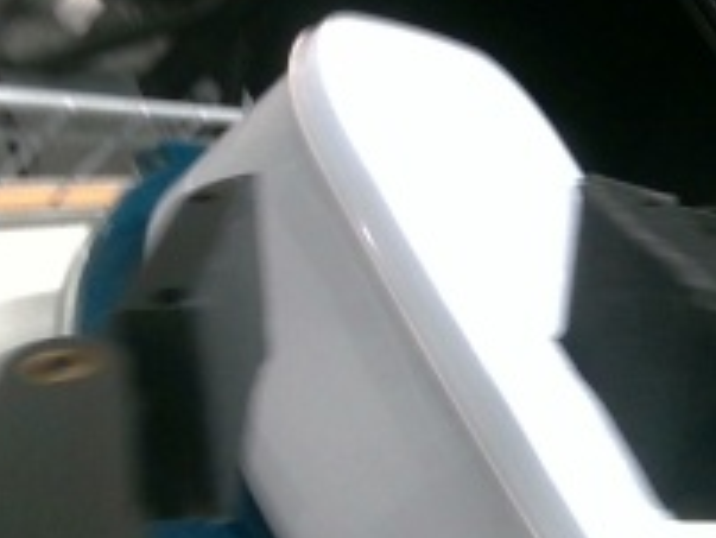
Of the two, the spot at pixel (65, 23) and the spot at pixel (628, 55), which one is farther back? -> spot at pixel (65, 23)
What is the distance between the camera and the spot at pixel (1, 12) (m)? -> 1.48
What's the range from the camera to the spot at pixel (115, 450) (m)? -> 0.07
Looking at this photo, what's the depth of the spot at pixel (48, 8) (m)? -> 1.58
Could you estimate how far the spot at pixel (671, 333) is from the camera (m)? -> 0.08
